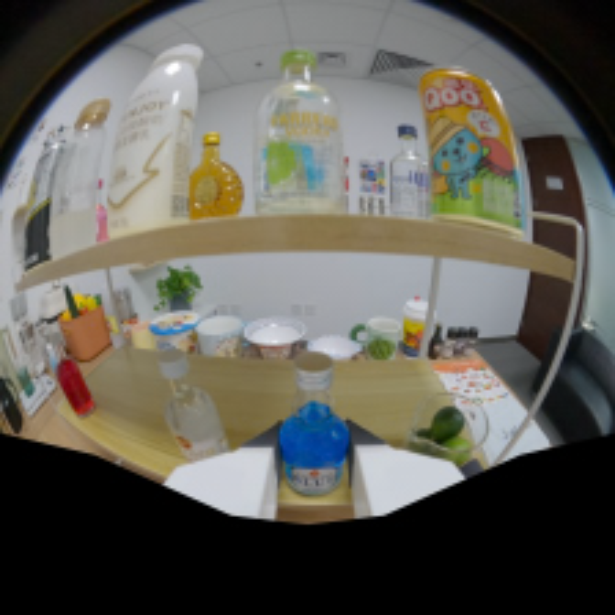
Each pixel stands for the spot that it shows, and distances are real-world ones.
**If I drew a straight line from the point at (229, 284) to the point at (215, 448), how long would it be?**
1.987 m

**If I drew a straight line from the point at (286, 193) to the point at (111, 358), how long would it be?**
0.387 m

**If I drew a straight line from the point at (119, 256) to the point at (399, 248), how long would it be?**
0.098 m

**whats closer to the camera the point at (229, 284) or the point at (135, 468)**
the point at (135, 468)

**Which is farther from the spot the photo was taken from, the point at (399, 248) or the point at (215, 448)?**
the point at (215, 448)

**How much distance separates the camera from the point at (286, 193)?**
0.080 m

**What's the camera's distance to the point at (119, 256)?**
0.068 m

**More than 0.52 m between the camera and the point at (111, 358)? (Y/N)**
N

